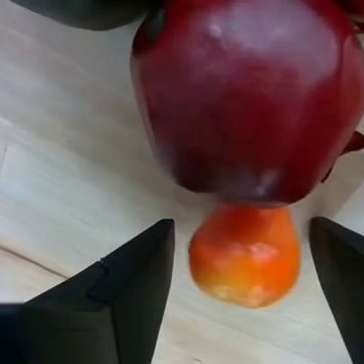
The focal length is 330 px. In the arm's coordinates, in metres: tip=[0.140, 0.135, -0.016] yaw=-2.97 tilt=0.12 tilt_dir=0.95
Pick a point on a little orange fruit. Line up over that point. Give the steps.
Little orange fruit: at (245, 256)
Going straight down, the gripper lands at: (249, 236)
Offset right in the image ≈ -0.001 m
Offset up in the image ≈ 0.003 m
Image right, in the arm's axes = (cos(yaw), sin(yaw)) = (cos(-2.97), sin(-2.97)) = (-0.985, -0.171)
Image up, in the arm's axes = (-sin(yaw), cos(yaw)) = (0.171, -0.985)
Move = offset right × image right + offset up × image up = -0.001 × (-0.985, -0.171) + 0.003 × (0.171, -0.985) = (0.001, -0.003) m
Goal = tip + move = (0.140, 0.135) + (0.001, -0.003) = (0.141, 0.132) m
Length of the move = √(0.001² + (-0.003)²) = 0.003 m
Lined up to begin with (within 0.02 m)? 0.003 < 0.02, so yes
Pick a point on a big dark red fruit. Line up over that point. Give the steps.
Big dark red fruit: at (249, 96)
Going straight down, the gripper lands at: (249, 236)
Offset right in the image ≈ -0.002 m
Offset up in the image ≈ 0.053 m
Image right, in the arm's axes = (cos(yaw), sin(yaw)) = (cos(-2.97), sin(-2.97)) = (-0.985, -0.171)
Image up, in the arm's axes = (-sin(yaw), cos(yaw)) = (0.171, -0.985)
Move = offset right × image right + offset up × image up = -0.002 × (-0.985, -0.171) + 0.053 × (0.171, -0.985) = (0.011, -0.052) m
Goal = tip + move = (0.140, 0.135) + (0.011, -0.052) = (0.151, 0.083) m
Length of the move = √(0.011² + (-0.052)²) = 0.053 m
Lined up to begin with (within 0.02 m)? 0.053 ≥ 0.02, so no
